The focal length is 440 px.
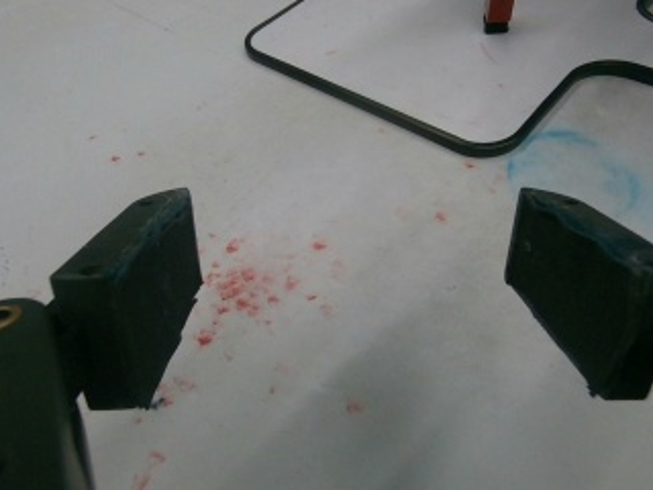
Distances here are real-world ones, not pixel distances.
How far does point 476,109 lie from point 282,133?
0.084 meters

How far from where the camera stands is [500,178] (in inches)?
6.58

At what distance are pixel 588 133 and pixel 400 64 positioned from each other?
0.088m

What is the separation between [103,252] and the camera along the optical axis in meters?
0.078

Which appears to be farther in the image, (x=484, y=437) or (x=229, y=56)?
(x=229, y=56)

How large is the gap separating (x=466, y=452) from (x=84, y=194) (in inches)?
6.89

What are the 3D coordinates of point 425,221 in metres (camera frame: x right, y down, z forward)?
(0.036, -0.008, 0.159)

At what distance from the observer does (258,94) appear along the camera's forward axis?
0.215 meters

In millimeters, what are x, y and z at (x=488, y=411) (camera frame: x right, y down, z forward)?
(44, 45, 120)

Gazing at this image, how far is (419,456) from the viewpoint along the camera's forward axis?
115mm

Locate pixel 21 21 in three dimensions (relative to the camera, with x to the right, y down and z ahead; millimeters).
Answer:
(-205, -151, 296)

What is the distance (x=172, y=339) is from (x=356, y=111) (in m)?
0.141

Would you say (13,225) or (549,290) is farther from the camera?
(13,225)

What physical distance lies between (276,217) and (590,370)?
0.382 feet

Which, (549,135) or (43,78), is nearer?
(549,135)

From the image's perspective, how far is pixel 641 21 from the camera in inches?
8.20

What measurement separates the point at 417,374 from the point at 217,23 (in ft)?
0.772

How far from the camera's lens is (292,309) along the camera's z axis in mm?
145

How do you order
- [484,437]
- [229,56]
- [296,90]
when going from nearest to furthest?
1. [484,437]
2. [296,90]
3. [229,56]

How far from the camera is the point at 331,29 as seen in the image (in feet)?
0.780

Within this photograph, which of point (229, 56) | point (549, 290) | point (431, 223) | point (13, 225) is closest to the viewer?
point (549, 290)

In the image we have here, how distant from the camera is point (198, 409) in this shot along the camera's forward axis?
0.129 metres

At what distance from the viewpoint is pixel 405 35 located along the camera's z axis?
22.5 centimetres
